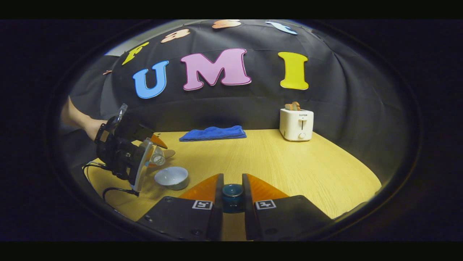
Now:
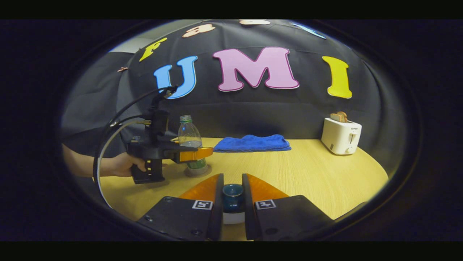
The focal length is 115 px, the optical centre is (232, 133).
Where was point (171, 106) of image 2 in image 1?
[146, 105]
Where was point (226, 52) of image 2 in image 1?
[191, 56]
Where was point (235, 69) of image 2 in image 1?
[197, 71]
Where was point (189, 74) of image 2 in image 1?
[161, 76]
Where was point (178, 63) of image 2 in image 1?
[153, 67]
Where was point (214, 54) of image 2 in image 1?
[181, 59]
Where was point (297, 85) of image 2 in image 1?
[249, 81]
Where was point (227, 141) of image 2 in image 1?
[192, 132]
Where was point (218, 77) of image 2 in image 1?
[183, 78]
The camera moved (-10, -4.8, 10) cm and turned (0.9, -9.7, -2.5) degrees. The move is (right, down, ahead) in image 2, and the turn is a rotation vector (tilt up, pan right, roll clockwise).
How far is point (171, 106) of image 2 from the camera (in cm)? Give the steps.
Same point in image 1: (146, 105)
Lens distortion: too large to triangulate
Estimated depth ≈ 65.3 cm
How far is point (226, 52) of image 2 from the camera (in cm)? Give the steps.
Same point in image 1: (191, 56)
Lens distortion: too large to triangulate
Estimated depth ≈ 45.9 cm
